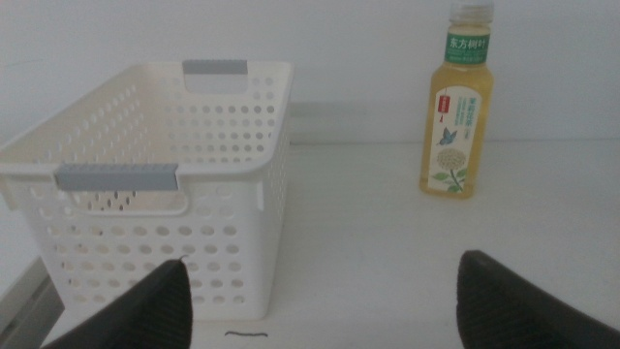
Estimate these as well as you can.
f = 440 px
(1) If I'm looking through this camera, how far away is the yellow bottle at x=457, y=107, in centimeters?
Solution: Depth: 44.7 centimeters.
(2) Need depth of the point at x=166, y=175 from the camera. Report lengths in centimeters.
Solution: Its depth is about 25.5 centimeters.
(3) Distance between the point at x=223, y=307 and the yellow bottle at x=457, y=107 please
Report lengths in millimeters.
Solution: About 297 millimeters.
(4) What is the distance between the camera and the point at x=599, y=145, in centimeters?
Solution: I'd say 62.2 centimeters.
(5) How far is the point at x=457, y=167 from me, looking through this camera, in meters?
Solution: About 0.481 meters.
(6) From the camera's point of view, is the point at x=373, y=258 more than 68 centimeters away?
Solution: No.
